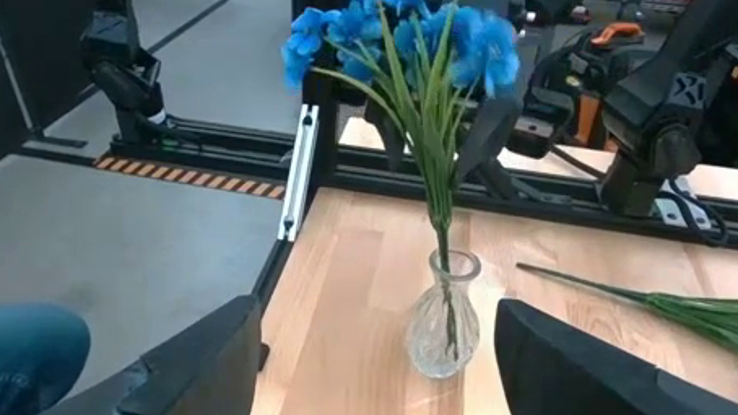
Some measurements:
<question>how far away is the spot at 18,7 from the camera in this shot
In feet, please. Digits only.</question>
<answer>6.9</answer>
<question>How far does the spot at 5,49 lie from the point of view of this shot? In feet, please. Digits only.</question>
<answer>6.8</answer>
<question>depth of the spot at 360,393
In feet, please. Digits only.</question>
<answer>1.4</answer>
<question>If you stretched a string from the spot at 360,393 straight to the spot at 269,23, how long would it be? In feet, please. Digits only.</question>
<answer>11.4</answer>
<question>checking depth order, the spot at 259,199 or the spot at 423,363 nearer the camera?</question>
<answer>spot at 423,363</answer>
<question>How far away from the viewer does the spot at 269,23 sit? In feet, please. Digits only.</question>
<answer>11.6</answer>
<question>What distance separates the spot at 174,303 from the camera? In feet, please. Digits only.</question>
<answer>5.1</answer>
